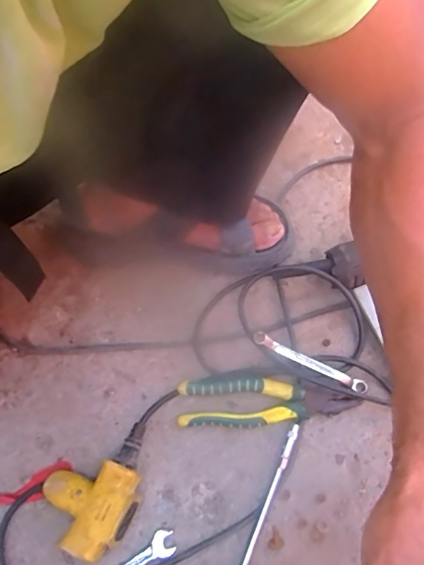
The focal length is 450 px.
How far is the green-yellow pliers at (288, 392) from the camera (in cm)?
49.0
